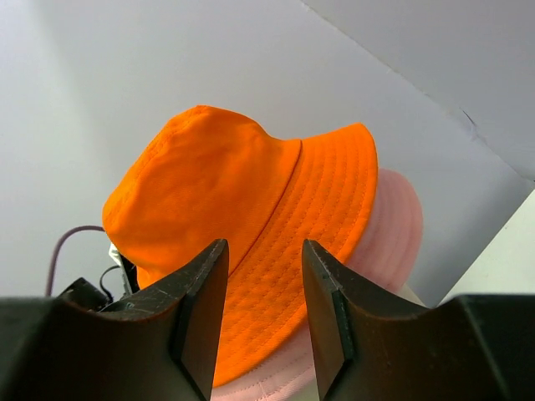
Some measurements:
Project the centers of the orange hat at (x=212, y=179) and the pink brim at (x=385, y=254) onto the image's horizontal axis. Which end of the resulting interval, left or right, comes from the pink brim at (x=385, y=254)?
right

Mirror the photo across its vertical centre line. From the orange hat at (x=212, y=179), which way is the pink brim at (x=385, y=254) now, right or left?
left

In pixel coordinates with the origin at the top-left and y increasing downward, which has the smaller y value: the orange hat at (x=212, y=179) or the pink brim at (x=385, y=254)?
the orange hat

